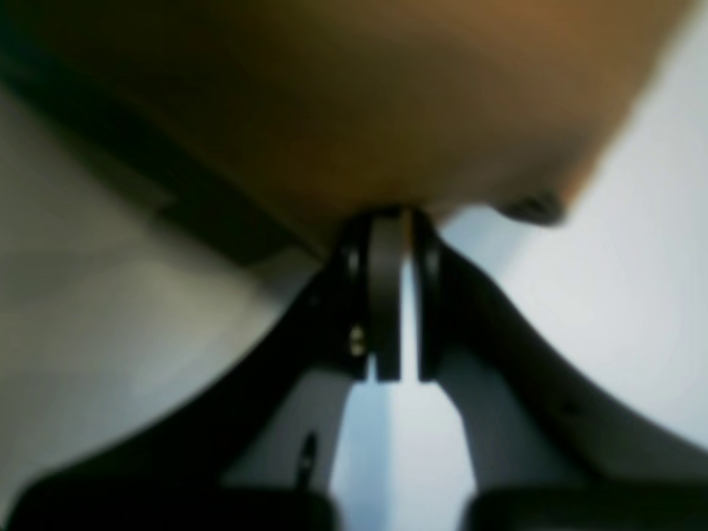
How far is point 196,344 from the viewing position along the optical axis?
13.8 centimetres

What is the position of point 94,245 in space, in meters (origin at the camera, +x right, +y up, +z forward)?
(-0.075, 0.006, 0.127)

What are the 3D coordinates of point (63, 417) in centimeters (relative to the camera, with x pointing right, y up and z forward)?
(-8.8, -4.6, 13.4)

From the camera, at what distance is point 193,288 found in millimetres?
135

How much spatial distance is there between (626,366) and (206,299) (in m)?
0.187

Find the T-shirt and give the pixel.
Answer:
[371, 95]

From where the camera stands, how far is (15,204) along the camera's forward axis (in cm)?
12.0

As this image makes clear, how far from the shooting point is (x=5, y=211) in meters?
0.120

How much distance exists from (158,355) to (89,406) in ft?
0.083

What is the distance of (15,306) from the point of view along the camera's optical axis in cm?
12.5

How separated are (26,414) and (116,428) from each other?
24 millimetres

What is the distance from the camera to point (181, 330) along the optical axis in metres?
0.136

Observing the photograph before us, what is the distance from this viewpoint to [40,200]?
121 millimetres

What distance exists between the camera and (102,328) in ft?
0.431
